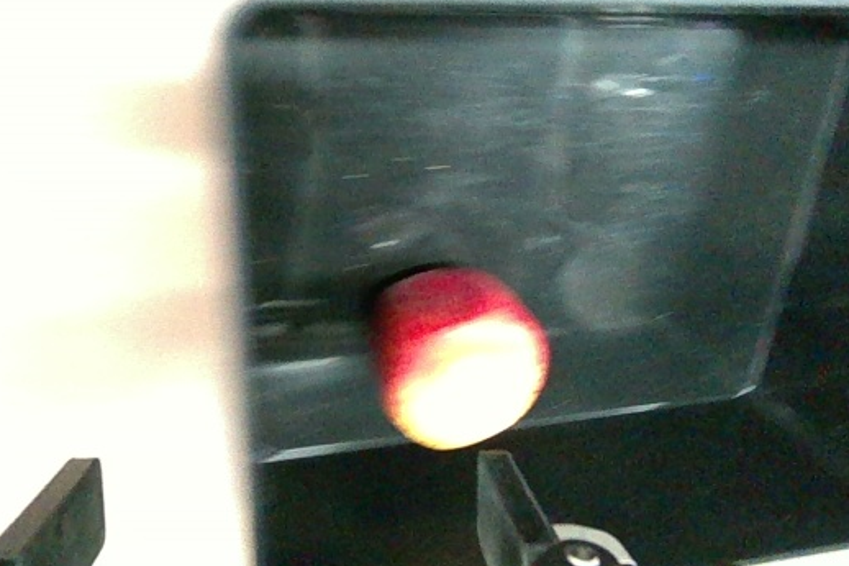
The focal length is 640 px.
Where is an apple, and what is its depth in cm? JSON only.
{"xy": [463, 358], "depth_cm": 25.6}
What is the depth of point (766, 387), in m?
0.379
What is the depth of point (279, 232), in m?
0.289
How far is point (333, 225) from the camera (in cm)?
29.3
